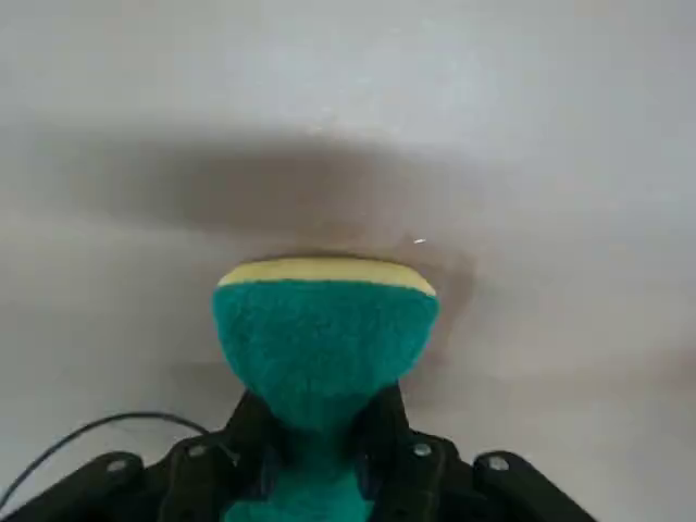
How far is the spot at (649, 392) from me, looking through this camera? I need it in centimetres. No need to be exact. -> Roughly 19 centimetres.
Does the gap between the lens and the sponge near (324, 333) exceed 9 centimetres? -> Yep
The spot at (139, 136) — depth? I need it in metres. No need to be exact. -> That's 0.15 metres.
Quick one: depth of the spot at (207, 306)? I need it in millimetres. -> 167 millimetres or so.
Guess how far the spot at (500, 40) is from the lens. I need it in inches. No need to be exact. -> Roughly 6 inches.
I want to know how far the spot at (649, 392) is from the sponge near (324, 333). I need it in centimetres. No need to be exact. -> About 16 centimetres apart.
